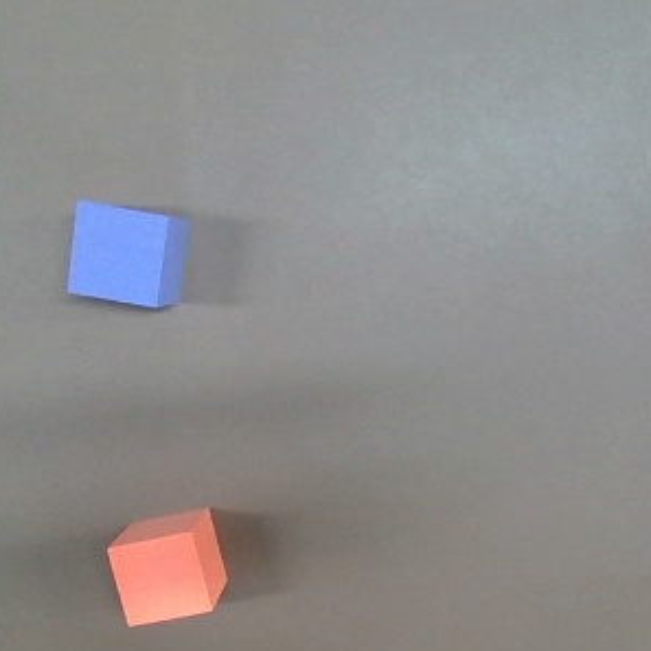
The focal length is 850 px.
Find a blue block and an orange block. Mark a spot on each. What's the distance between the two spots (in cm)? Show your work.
Blue block: at (128, 253), depth ≈ 55.5 cm
Orange block: at (167, 562), depth ≈ 59.7 cm
Gap across the image ≈ 21.0 cm
Depth gap = 59.7 - 55.5 = 4.2 cm
Straight-line distance = √(gap across the image² + depth gap²) = √(21.0² + 4.2²) = 21.4 cm
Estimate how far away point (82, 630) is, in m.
0.684
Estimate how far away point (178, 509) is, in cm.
66.2
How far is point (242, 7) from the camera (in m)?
0.586
